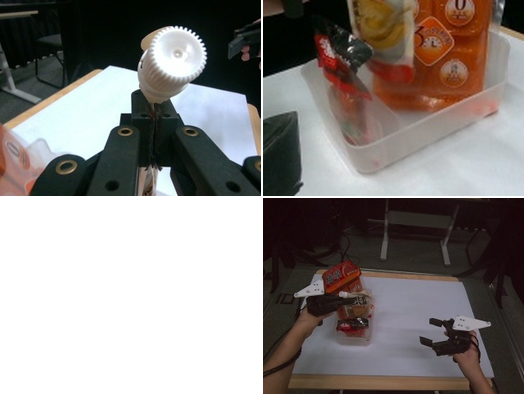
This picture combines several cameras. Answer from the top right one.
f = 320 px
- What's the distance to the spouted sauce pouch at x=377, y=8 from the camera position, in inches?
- 12.2 inches
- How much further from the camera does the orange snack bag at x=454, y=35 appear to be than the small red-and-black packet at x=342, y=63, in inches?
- 3.6 inches
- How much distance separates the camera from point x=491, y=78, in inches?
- 16.6 inches
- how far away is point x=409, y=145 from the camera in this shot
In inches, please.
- 14.3 inches
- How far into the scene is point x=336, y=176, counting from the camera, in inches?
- 14.2 inches
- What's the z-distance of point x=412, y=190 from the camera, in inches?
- 13.1 inches
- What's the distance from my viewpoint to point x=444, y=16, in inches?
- 15.8 inches
